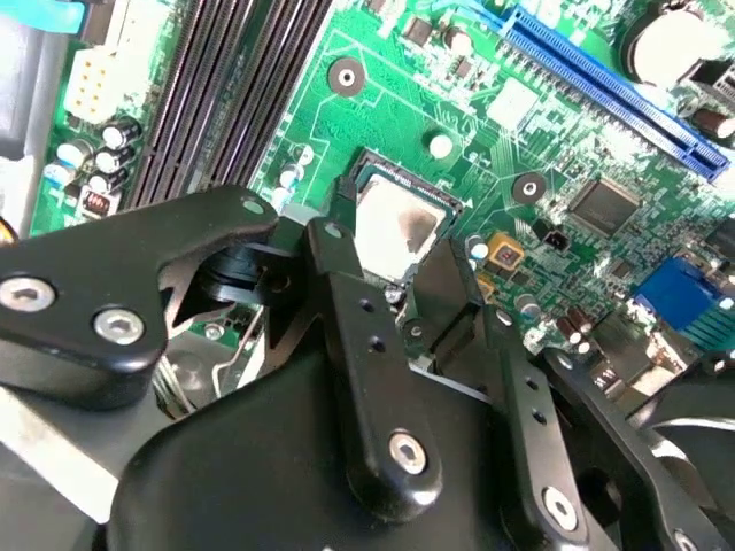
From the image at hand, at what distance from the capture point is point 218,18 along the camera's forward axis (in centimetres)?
13.1

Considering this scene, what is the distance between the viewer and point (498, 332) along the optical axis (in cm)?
11.4

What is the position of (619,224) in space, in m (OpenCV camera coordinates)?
(0.095, -0.018, 0.168)

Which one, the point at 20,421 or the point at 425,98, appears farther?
the point at 425,98

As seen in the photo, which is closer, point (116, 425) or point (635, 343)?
point (116, 425)

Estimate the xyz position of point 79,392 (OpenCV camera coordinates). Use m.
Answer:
(-0.038, 0.016, 0.060)

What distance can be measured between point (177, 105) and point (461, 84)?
0.091m

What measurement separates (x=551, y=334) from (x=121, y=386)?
7.03 inches

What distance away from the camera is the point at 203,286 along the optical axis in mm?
100

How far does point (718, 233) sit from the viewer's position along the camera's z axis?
0.558 ft

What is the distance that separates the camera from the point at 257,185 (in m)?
0.165

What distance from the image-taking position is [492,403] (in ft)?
0.302

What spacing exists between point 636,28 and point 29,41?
7.71 inches

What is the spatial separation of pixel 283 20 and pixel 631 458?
142mm

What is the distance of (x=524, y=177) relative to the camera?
16.1 cm

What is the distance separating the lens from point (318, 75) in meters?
0.145

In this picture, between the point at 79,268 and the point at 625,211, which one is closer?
the point at 79,268

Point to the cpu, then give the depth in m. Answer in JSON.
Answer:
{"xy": [396, 230], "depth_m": 0.166}
